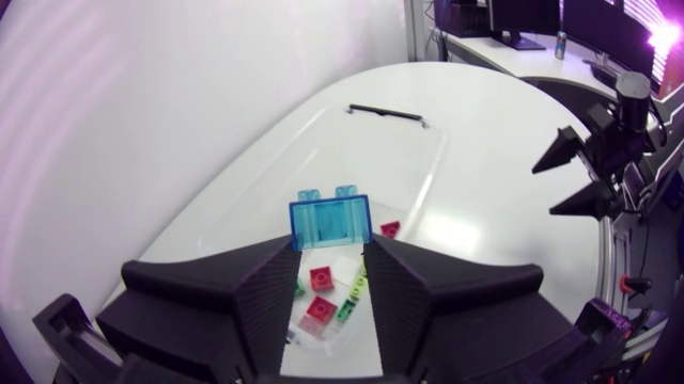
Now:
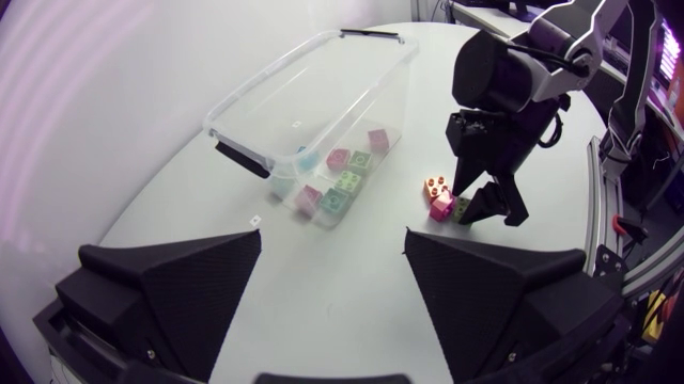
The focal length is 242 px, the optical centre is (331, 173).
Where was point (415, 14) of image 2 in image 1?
[411, 52]
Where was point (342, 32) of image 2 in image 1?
[351, 108]
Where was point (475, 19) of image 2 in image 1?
[469, 52]
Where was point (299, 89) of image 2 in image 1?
[303, 182]
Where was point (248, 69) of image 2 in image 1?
[236, 130]
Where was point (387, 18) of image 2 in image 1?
[381, 58]
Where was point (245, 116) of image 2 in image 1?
[244, 232]
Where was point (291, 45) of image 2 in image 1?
[282, 98]
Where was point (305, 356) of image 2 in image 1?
out of view
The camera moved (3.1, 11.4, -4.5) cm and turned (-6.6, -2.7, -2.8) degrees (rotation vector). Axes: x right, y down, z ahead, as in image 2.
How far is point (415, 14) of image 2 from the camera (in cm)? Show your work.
In image 1: (411, 52)
Lens distortion: too large to triangulate
Estimated depth ~ 81.8 cm
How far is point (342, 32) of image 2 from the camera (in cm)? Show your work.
In image 1: (351, 108)
Lens distortion: too large to triangulate
Estimated depth ~ 36.8 cm
